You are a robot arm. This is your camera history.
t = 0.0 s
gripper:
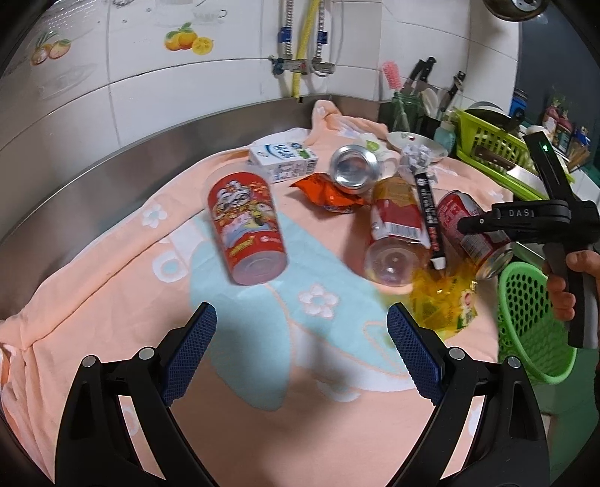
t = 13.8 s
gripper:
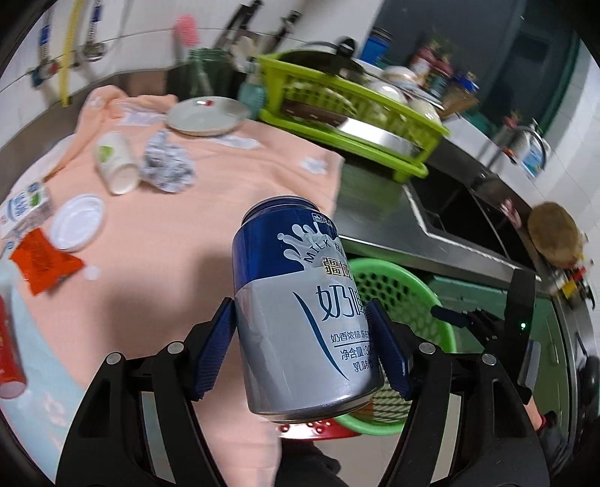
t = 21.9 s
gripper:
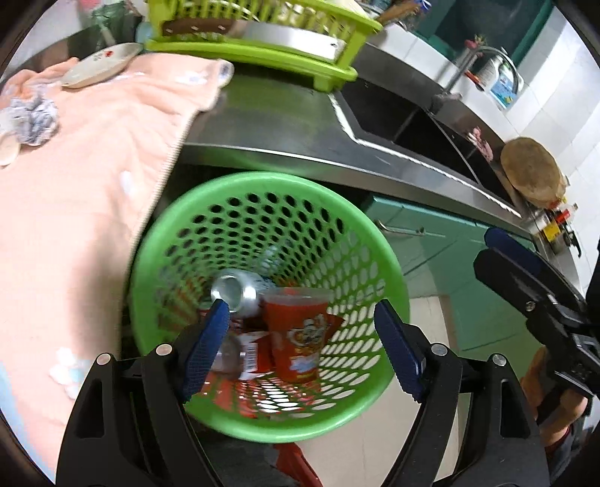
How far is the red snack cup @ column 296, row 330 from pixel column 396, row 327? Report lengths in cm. 17.1
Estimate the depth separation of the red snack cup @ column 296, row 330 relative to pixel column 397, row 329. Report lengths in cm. 15.4
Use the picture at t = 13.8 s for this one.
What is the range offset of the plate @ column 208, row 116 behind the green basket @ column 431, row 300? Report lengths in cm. 9.1
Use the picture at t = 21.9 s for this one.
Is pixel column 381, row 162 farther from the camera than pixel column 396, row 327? yes
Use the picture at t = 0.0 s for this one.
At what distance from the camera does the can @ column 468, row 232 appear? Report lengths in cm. 20.8
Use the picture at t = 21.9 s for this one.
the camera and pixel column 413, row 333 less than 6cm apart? no
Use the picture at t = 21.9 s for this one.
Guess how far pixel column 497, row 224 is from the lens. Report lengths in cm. 44.2
